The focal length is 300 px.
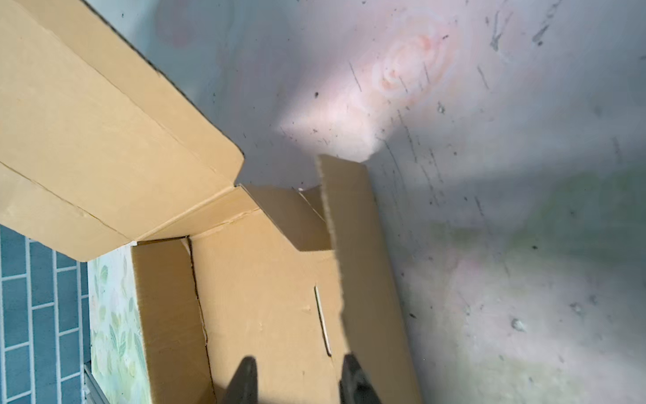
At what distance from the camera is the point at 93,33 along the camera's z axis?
0.361ft

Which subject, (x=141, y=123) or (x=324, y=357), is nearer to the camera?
(x=141, y=123)

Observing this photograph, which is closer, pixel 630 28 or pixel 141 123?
pixel 630 28

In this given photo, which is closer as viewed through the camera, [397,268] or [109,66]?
[109,66]

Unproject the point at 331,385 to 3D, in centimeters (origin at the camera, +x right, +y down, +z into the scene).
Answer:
(0.4, 10.3, 18.2)

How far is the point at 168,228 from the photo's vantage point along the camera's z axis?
0.220 meters

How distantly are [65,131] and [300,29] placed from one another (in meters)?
0.147

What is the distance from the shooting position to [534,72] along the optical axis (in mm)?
120

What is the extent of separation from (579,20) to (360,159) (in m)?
0.095

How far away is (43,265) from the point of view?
55.9cm

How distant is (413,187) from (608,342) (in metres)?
0.082

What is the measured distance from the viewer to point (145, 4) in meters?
0.344

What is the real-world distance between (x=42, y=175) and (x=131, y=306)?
0.298 m

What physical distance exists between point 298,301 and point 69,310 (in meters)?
0.682

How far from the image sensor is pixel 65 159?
165mm

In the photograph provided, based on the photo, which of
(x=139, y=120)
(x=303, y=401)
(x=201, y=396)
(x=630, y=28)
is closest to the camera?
(x=630, y=28)

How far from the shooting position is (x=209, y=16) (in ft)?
0.837

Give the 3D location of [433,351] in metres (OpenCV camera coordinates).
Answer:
(0.051, 0.065, 0.146)

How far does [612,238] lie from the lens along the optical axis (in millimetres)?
110

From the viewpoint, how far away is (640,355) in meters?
0.107

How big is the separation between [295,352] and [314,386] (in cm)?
2.2

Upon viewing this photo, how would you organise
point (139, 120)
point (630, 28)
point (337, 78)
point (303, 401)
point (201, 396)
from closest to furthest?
point (630, 28) < point (139, 120) < point (337, 78) < point (303, 401) < point (201, 396)

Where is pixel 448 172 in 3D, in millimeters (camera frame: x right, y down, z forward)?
(55, -12, 140)
